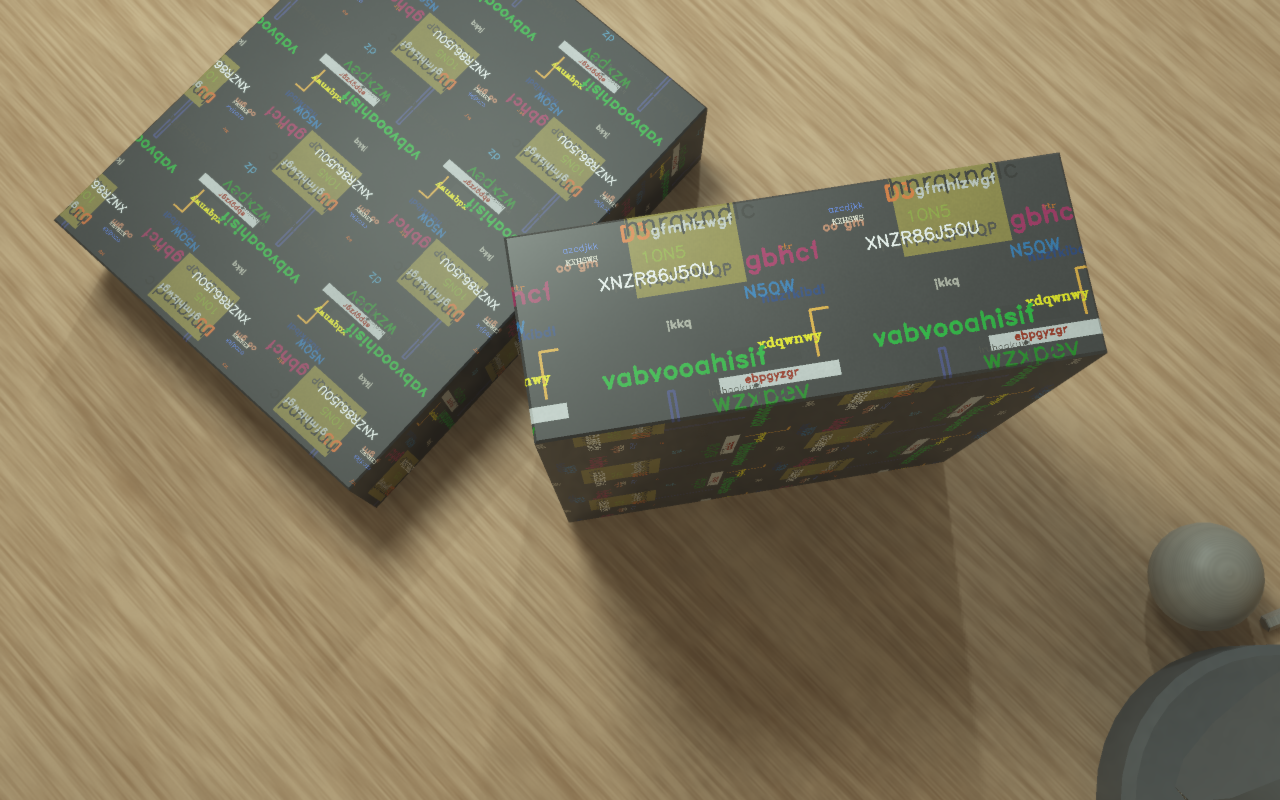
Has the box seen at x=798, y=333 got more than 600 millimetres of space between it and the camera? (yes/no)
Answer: No.
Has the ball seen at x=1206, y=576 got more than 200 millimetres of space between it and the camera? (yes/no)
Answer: Yes.
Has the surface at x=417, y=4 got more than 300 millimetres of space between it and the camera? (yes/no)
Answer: Yes.
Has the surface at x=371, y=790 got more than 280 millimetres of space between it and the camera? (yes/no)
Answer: Yes.
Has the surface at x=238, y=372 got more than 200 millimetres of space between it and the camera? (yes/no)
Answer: Yes.
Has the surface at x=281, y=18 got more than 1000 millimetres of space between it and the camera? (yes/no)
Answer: No.
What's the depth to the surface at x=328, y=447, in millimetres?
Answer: 496 millimetres.
